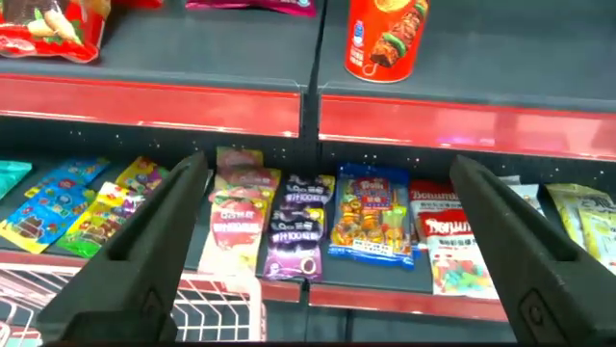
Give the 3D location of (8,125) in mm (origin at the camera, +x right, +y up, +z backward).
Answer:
(-782, 136, -798)

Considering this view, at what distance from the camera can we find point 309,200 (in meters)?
0.677

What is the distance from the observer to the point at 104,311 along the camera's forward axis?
64 mm

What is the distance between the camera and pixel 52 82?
0.300 m

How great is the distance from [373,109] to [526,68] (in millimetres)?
171

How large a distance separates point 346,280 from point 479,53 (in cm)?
42.0

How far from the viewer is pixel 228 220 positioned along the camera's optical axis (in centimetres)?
62.3

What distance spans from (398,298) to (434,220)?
0.169 metres

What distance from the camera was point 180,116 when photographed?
294 millimetres

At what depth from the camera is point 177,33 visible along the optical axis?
0.357 metres

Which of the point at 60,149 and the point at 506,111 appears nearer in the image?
the point at 506,111

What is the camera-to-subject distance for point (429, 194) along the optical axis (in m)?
0.709

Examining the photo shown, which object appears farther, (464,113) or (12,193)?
(12,193)

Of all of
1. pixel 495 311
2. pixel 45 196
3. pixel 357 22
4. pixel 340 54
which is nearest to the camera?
pixel 357 22

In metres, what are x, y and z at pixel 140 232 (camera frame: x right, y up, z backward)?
(-0.048, -0.015, -0.087)

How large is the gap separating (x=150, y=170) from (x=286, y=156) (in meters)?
0.332

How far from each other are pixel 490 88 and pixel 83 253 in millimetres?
753

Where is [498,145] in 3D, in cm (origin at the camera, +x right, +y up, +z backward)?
(16.5, 3.0, -27.9)

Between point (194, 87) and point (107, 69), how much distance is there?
0.095 metres

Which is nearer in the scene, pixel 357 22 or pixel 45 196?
pixel 357 22

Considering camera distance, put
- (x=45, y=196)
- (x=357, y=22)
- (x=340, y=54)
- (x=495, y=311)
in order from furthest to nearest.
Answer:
(x=45, y=196)
(x=495, y=311)
(x=340, y=54)
(x=357, y=22)

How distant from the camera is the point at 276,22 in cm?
37.9

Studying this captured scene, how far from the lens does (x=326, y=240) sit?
2.056 feet
